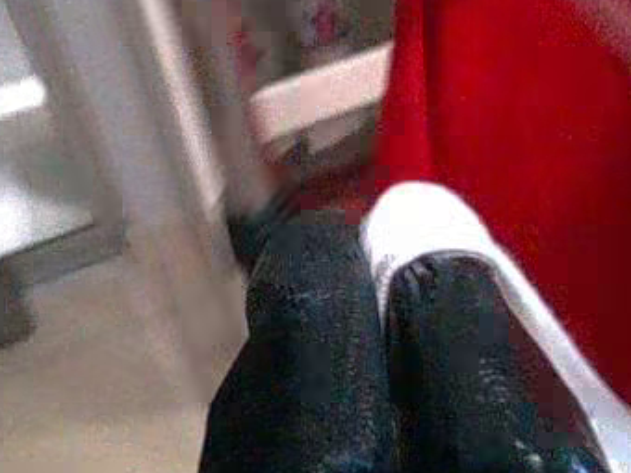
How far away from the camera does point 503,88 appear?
0.439 meters

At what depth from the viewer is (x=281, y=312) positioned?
0.069m

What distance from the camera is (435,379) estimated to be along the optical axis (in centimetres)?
6.5

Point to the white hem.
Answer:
(422, 238)

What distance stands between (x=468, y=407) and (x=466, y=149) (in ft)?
1.416

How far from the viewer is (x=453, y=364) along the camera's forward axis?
0.214 ft

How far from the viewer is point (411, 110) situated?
1.548 ft

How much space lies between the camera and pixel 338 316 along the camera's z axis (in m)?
0.069

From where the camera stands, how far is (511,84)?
17.16 inches

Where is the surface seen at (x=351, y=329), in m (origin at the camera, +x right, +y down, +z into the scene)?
(0.003, 0.008, 0.068)

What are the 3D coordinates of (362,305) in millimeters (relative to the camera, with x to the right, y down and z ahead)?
(5, 6, 72)

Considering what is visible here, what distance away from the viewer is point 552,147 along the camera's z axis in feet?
1.479

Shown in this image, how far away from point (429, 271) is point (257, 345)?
0.062ft
